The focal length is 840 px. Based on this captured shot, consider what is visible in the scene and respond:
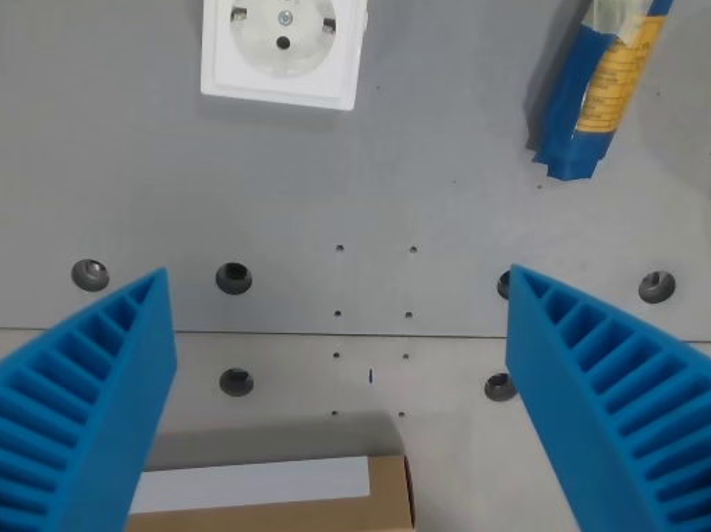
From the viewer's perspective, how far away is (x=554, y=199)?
0.406 metres

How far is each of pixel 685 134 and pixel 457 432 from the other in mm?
191

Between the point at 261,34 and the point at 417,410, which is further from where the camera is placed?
the point at 417,410

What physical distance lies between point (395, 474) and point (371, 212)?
0.143 metres

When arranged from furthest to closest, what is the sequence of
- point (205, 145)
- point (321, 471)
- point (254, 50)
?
point (321, 471) > point (205, 145) > point (254, 50)

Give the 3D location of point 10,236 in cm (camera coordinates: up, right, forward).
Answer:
(1.4, -16.7, 40.6)

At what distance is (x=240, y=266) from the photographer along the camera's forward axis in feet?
1.367

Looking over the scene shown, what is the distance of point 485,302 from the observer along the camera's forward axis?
429 mm

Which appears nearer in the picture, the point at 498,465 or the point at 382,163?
the point at 382,163

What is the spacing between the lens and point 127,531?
1.388ft

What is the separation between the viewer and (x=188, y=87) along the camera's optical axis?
37.8cm

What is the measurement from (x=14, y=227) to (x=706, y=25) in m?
0.328

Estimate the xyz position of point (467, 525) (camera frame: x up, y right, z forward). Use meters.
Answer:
(-0.151, 0.065, 0.490)

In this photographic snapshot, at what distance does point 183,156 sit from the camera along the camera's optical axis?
0.392 meters

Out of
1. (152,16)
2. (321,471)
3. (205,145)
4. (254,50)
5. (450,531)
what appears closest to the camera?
(254,50)

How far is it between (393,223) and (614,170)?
106 mm

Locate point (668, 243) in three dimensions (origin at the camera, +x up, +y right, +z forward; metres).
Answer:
(0.011, 0.153, 0.418)

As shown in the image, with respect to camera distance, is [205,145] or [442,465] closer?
[205,145]

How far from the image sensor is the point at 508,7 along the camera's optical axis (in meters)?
0.368

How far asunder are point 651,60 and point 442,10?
0.315ft

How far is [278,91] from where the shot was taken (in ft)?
1.091

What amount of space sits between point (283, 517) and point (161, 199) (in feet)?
0.557

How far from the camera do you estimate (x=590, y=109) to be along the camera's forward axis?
1.157 feet
